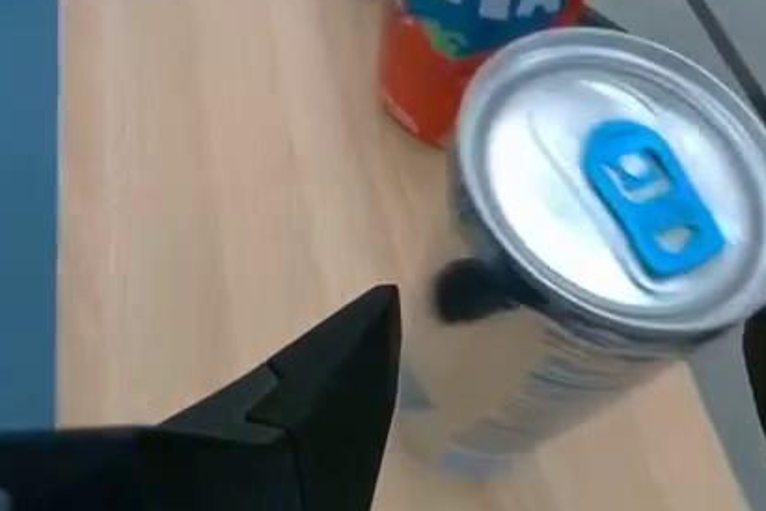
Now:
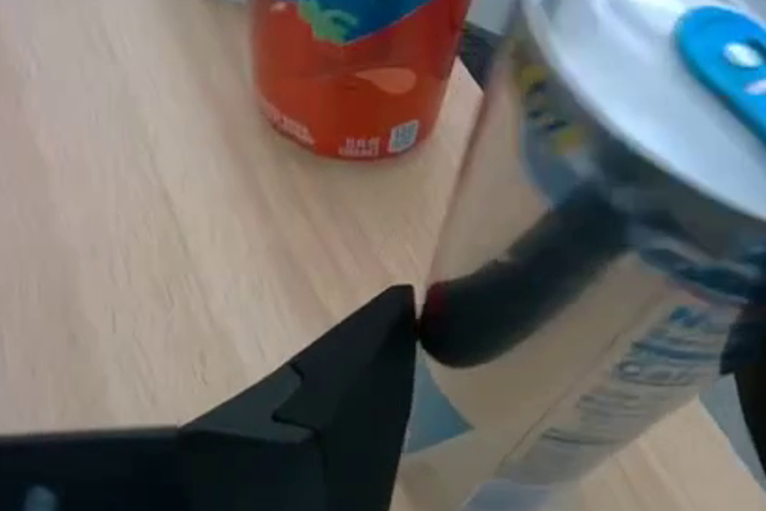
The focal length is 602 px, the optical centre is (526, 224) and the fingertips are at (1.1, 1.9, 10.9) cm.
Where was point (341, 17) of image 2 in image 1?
[456, 38]
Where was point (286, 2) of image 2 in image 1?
[414, 20]
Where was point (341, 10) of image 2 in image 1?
[457, 33]
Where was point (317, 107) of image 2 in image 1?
[425, 103]
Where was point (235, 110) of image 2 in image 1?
[355, 90]
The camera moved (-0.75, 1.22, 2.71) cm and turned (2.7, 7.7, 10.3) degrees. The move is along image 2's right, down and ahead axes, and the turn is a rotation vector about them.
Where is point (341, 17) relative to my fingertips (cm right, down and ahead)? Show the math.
In image 1: (456, 38)
Lens distortion: small
Without the rotation = (456, 38) rotated by (-2.7, -7.7, -10.3) degrees = (344, 87)
Parallax in y = 87 - 17 = 70 px
Pixels from centre = 87 - 224 = -137 px
Depth = (focal length * move down - pixels from centre * move ahead) / parallax = (602 * 1.22 - (-137) * 2.71) / 70 = (734.44 - (-371.27)) / 70 = 1105.71 / 70 = 15.8 cm
Right of the camera = (x - centre x) * depth / focal length = (341 - 526) * 15.8 / 602 = -4.9 cm
Down from the camera = (y - centre y) * depth / focal length = (17 - 224) * 15.8 / 602 = -5.4 cm
Offset = (right, down, depth) - fingertips = (-4.9, -5.4, 15.8) - (1.1, 1.9, 10.9) = (-6.0, -7.3, 4.9) cm
Between the fingers? no
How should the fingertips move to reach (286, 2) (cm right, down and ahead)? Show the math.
In image 1: (414, 20)
Lens distortion: small
Without the rotation = (414, 20) rotated by (-2.7, -7.7, -10.3) degrees = (297, 75)
Parallax in y = 75 - 2 = 73 px
Pixels from centre = 75 - 224 = -149 px
Depth = (focal length * move down - pixels from centre * move ahead) / parallax = (602 * 1.22 - (-149) * 2.71) / 73 = (734.44 - (-403.79)) / 73 = 1138.23 / 73 = 15.6 cm
Right of the camera = (x - centre x) * depth / focal length = (286 - 526) * 15.6 / 602 = -6.2 cm
Down from the camera = (y - centre y) * depth / focal length = (2 - 224) * 15.6 / 602 = -5.8 cm
Offset = (right, down, depth) - fingertips = (-6.2, -5.8, 15.6) - (1.1, 1.9, 10.9) = (-7.3, -7.7, 4.7) cm
Between the fingers? no
